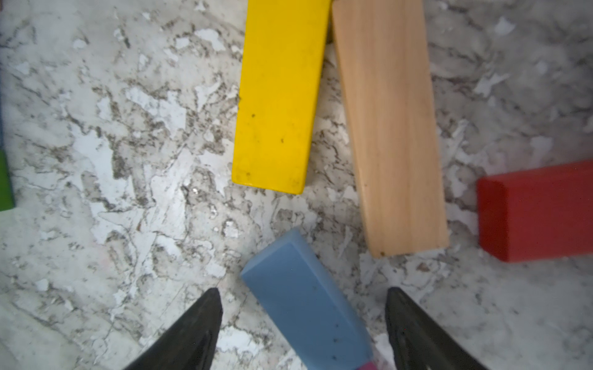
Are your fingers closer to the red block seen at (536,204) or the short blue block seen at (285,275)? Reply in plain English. The short blue block is the nearer one.
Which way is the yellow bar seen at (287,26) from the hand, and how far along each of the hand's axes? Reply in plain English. Roughly 0.005 meters left, 0.102 meters up and 0.028 meters forward.
